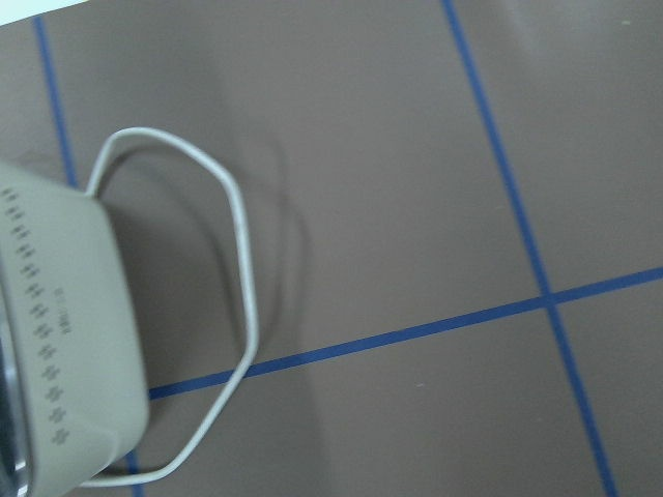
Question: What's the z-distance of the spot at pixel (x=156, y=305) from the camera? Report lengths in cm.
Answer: 44.7

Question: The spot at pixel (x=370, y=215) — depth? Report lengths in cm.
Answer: 44.3

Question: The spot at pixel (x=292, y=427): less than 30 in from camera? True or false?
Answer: True

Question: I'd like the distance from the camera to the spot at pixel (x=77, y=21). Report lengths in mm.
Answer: 483

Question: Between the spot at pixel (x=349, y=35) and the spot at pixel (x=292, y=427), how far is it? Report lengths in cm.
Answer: 37.0

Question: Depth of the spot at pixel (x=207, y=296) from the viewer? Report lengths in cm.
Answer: 44.5

